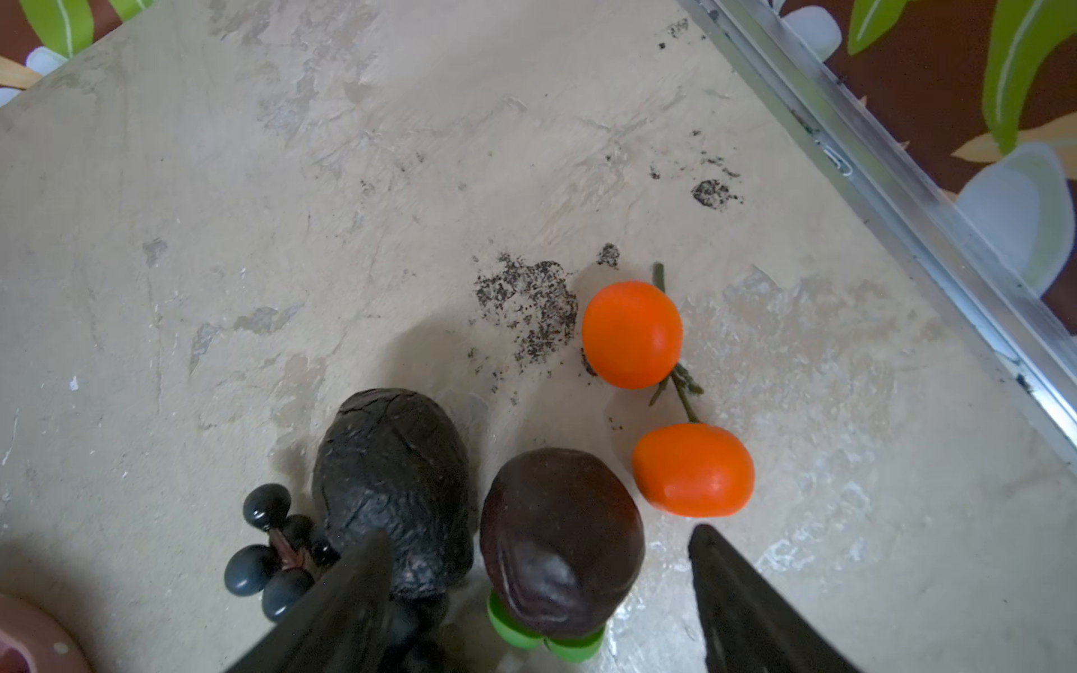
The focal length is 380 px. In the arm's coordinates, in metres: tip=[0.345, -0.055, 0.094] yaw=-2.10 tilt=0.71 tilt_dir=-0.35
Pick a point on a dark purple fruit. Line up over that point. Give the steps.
Dark purple fruit: at (559, 536)
Going straight down, the gripper lands at: (551, 524)
Offset right in the picture ≈ 0.003 m
Offset up in the picture ≈ -0.003 m
Picture right, in the arm's axes = (cos(yaw), sin(yaw)) = (cos(-2.10), sin(-2.10)) = (-0.505, -0.863)
Picture up, in the arm's axes = (-sin(yaw), cos(yaw)) = (0.863, -0.505)
Move = offset right × picture right + offset up × picture up = 0.003 × (-0.505, -0.863) + (-0.003) × (0.863, -0.505) = (-0.004, -0.001) m
New position = tip + move = (0.345, -0.055) + (-0.004, -0.001) = (0.341, -0.056) m
Length of the move = √((-0.004)² + (-0.001)²) = 0.004 m
Lined up already (within 0.02 m)? 0.004 < 0.02, so yes
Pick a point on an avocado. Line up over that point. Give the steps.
Avocado: at (397, 466)
Going straight down, the gripper lands at: (551, 524)
Offset right in the picture ≈ -0.055 m
Offset up in the picture ≈ 0.015 m
Picture right, in the arm's axes = (cos(yaw), sin(yaw)) = (cos(-2.10), sin(-2.10)) = (-0.505, -0.863)
Picture up, in the arm's axes = (-sin(yaw), cos(yaw)) = (0.863, -0.505)
Move = offset right × picture right + offset up × picture up = -0.055 × (-0.505, -0.863) + 0.015 × (0.863, -0.505) = (0.041, 0.040) m
New position = tip + move = (0.345, -0.055) + (0.041, 0.040) = (0.386, -0.015) m
Length of the move = √(0.041² + 0.040²) = 0.057 m
Lined up already (within 0.02 m)? 0.057 ≥ 0.02, so no
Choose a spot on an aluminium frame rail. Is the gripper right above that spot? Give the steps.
Aluminium frame rail: at (874, 156)
Going straight down, the gripper lands at: (551, 524)
Offset right in the picture ≈ 0.168 m
Offset up in the picture ≈ 0.164 m
Picture right, in the arm's axes = (cos(yaw), sin(yaw)) = (cos(-2.10), sin(-2.10)) = (-0.505, -0.863)
Picture up, in the arm's axes = (-sin(yaw), cos(yaw)) = (0.863, -0.505)
Move = offset right × picture right + offset up × picture up = 0.168 × (-0.505, -0.863) + 0.164 × (0.863, -0.505) = (0.057, -0.228) m
New position = tip + move = (0.345, -0.055) + (0.057, -0.228) = (0.402, -0.283) m
Length of the move = √(0.057² + (-0.228)²) = 0.235 m
Lined up (within 0.02 m)? 0.235 ≥ 0.02, so no
